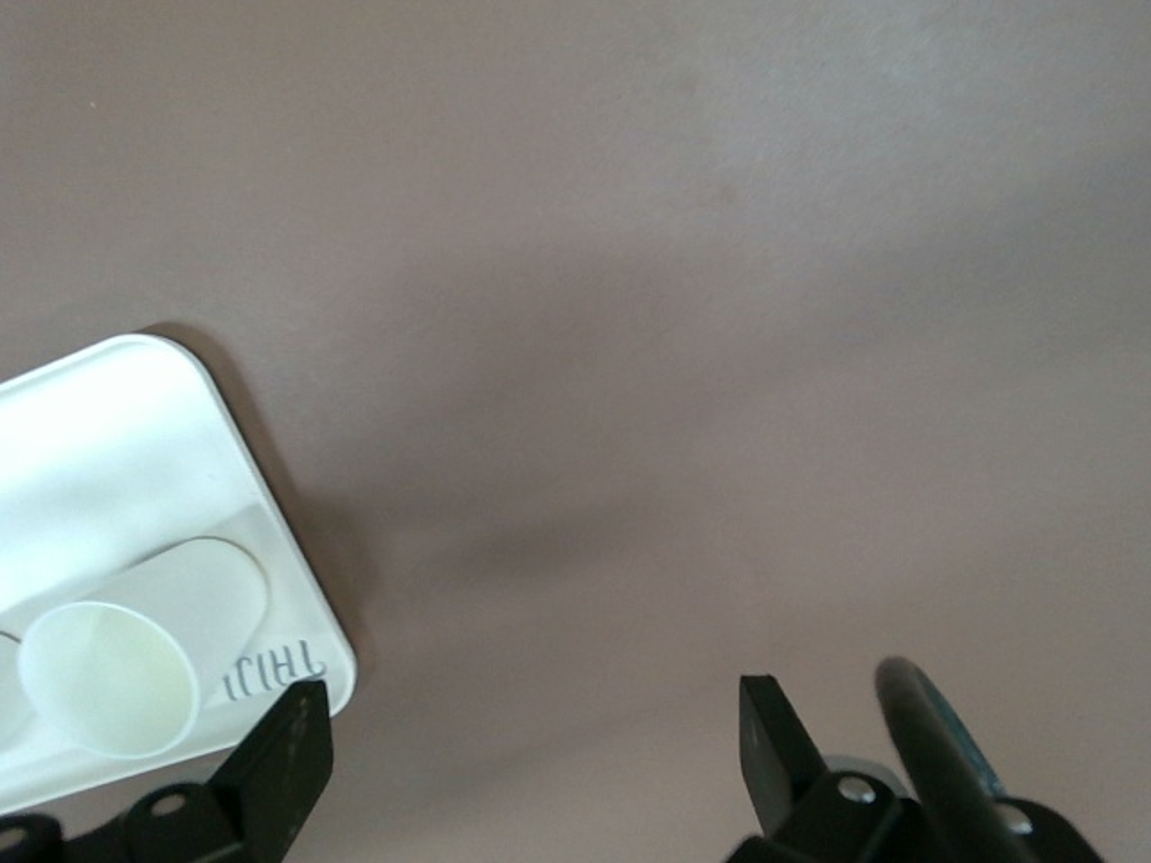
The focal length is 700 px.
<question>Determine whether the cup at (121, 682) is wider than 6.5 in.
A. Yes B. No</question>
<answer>B</answer>
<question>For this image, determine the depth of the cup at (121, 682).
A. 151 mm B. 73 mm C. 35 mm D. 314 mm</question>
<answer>D</answer>
